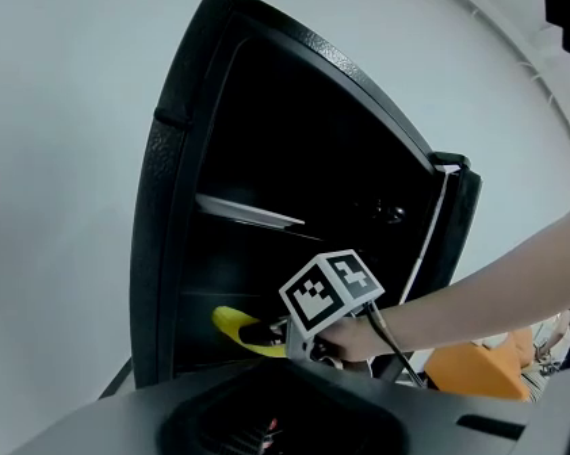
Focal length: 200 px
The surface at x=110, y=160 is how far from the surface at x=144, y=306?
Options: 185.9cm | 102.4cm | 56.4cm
56.4cm
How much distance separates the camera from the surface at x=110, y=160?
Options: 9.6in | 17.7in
17.7in
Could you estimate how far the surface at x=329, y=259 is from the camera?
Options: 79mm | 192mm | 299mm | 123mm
192mm
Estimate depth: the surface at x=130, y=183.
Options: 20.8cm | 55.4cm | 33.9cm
55.4cm
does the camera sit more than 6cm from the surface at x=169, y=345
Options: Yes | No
Yes
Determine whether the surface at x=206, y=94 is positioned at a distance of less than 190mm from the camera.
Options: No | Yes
Yes
